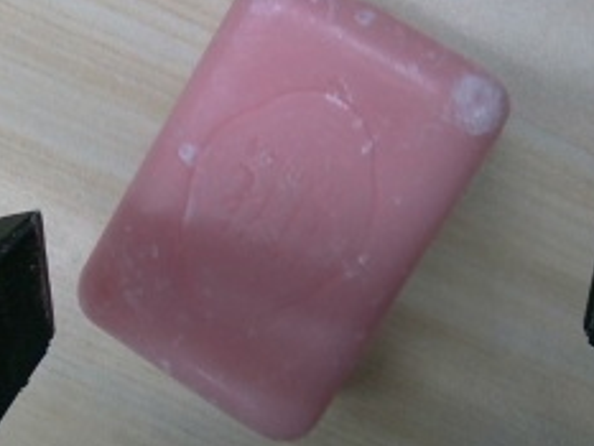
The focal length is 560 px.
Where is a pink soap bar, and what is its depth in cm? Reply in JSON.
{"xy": [291, 197], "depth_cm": 9.4}
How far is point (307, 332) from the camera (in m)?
0.10
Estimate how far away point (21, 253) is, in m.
0.08
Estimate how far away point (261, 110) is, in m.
0.09
